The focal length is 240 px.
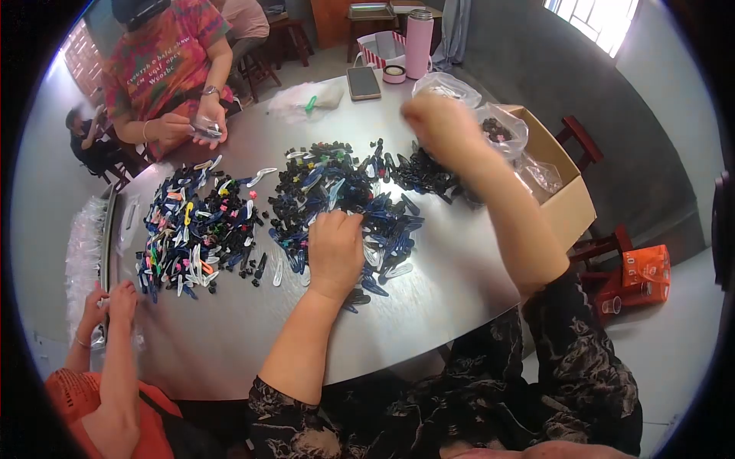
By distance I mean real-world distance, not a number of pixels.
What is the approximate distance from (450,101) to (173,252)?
536 mm

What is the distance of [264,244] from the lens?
387mm

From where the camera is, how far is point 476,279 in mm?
423

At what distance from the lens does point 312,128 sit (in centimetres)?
48.1

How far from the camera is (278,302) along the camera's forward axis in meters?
0.36

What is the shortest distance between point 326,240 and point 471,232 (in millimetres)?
262

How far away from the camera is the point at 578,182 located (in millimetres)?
521

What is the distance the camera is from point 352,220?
0.34 meters

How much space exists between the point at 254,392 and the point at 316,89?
2.137ft

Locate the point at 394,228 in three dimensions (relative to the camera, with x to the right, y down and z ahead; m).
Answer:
(0.034, -0.006, 0.385)

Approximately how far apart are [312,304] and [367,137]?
35.1 cm

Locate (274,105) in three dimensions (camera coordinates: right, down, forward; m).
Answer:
(-0.259, -0.333, 0.512)

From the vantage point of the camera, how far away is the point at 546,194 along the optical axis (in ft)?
2.03

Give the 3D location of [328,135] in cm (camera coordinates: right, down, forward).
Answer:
(-9.5, -20.6, 46.7)

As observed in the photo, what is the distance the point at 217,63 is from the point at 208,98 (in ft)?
0.56

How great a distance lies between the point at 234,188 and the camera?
1.396 feet

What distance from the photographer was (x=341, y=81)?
53.8 centimetres

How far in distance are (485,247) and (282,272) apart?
0.36m
